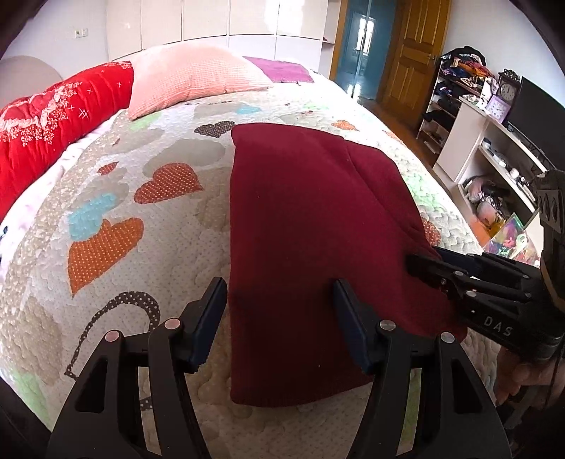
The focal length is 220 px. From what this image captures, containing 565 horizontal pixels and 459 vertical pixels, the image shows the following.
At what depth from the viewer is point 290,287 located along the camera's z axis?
0.120 metres

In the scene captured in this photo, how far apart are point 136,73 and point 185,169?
488 mm

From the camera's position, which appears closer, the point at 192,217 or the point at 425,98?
the point at 192,217

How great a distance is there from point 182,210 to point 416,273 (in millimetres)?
226

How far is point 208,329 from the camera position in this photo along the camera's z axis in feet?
0.268

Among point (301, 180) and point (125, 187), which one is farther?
point (125, 187)

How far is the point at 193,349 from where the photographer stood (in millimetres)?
64

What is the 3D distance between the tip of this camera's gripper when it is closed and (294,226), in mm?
40

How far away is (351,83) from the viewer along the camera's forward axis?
7.820ft

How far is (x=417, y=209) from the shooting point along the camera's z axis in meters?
0.178

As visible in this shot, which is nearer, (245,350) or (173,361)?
(173,361)

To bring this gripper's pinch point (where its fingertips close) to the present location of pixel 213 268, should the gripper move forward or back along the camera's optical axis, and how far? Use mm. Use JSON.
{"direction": "forward", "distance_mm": 40}

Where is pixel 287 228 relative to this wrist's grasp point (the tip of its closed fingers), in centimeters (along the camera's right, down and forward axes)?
(0.5, -3.6, 0.9)

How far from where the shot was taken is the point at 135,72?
1.349 feet

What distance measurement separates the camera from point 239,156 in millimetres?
186

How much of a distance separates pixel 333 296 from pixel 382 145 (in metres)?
0.340

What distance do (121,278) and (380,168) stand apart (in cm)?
27.4

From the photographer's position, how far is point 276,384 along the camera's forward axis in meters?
0.095

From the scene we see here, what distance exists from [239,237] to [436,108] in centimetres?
233.4

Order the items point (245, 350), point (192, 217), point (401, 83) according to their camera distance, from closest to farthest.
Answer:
point (245, 350)
point (192, 217)
point (401, 83)

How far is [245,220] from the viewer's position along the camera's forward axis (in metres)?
0.147

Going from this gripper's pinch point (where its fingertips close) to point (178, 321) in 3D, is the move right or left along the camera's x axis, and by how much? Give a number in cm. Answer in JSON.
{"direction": "left", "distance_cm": 4.0}

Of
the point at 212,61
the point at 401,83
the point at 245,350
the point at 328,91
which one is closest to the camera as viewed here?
the point at 245,350

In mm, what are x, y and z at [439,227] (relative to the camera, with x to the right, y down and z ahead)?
(202, -4, 221)

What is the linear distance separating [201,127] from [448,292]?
426mm

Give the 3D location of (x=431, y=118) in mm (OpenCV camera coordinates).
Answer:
(1468, -1089, 1496)

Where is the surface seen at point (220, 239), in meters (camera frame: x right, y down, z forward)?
(-0.054, 0.008, 0.189)
